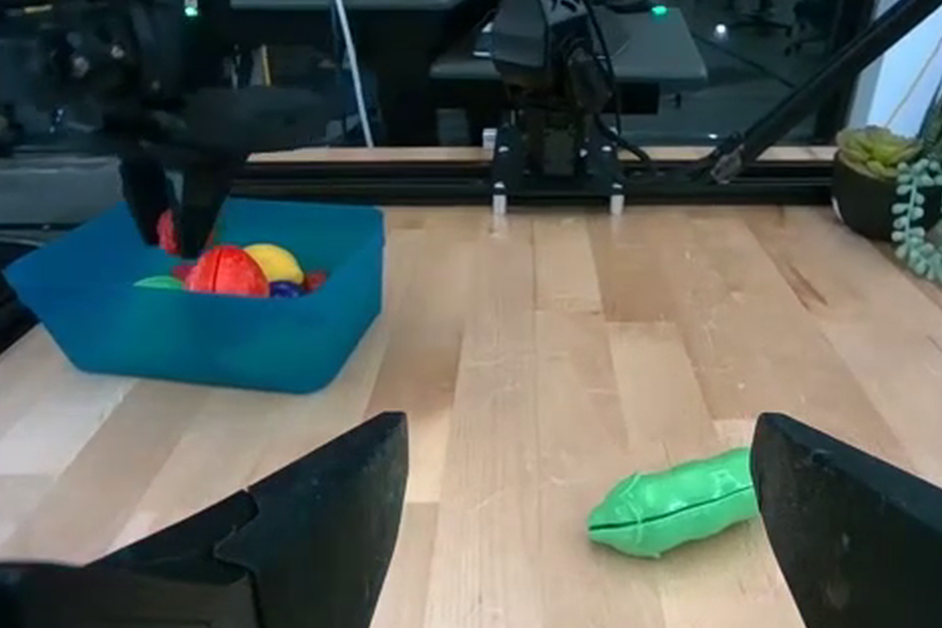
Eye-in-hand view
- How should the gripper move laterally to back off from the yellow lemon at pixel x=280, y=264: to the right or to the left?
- Right.
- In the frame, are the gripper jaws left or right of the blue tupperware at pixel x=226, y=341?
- Right.
